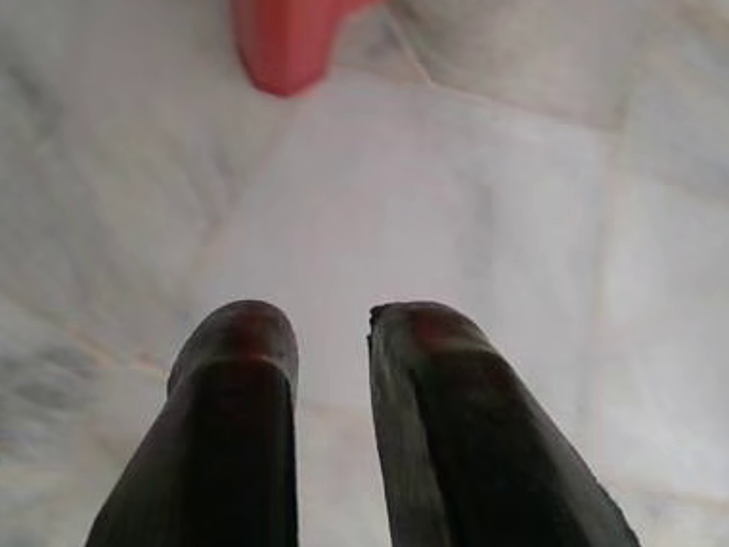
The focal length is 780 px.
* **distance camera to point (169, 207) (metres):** 0.645
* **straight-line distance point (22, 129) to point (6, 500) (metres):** 0.314
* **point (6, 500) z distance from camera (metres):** 0.622
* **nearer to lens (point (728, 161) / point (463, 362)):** point (463, 362)
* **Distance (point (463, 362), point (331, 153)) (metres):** 0.592
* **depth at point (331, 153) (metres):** 0.657
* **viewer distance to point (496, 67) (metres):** 0.671
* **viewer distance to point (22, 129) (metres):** 0.642
